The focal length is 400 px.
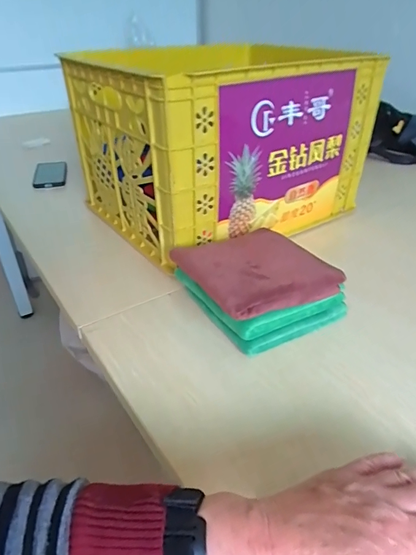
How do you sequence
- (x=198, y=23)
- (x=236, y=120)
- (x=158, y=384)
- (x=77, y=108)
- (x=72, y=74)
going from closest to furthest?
(x=158, y=384)
(x=236, y=120)
(x=72, y=74)
(x=77, y=108)
(x=198, y=23)

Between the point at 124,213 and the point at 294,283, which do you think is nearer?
the point at 294,283

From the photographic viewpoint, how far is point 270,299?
0.458 m

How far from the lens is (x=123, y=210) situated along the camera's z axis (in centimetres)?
72.3

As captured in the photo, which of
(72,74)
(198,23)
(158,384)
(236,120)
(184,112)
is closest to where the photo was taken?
(158,384)

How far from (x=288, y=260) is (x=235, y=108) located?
229mm

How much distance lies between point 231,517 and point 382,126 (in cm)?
142.7

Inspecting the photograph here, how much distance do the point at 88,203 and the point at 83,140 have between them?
0.431 feet

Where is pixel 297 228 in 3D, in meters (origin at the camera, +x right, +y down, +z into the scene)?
(0.171, -0.094, 0.759)

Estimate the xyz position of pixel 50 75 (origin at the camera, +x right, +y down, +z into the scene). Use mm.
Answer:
(-766, -981, 1937)

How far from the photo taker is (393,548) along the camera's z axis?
0.758 ft

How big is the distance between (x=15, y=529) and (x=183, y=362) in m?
0.263

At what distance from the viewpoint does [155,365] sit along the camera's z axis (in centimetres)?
47.9

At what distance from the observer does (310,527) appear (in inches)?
9.44

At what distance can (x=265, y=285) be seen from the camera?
18.06 inches

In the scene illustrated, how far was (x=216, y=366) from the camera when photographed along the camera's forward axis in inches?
18.60

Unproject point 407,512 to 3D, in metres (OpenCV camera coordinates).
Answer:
(0.127, 0.149, 0.253)

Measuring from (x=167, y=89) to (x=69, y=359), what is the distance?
5.794 ft

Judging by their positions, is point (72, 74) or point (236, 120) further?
point (72, 74)

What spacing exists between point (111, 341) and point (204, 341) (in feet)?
0.398

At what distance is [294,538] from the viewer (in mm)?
234

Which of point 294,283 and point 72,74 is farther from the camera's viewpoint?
point 72,74

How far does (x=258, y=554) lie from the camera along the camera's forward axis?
231 mm
